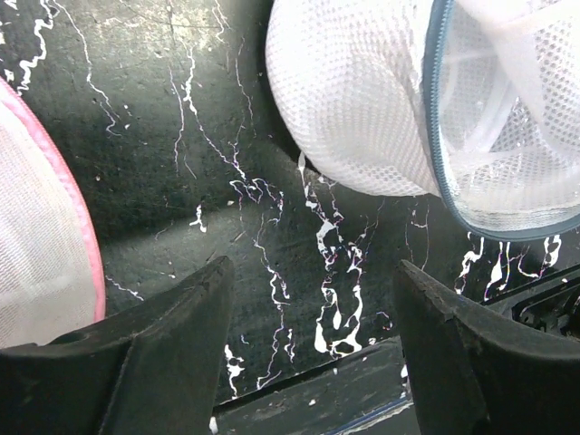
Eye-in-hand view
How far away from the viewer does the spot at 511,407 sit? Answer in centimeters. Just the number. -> 5.7
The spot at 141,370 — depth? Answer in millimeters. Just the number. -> 74
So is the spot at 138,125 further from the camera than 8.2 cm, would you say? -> yes
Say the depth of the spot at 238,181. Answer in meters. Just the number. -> 0.227
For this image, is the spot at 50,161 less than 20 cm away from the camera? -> yes
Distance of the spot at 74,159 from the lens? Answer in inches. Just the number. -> 7.6
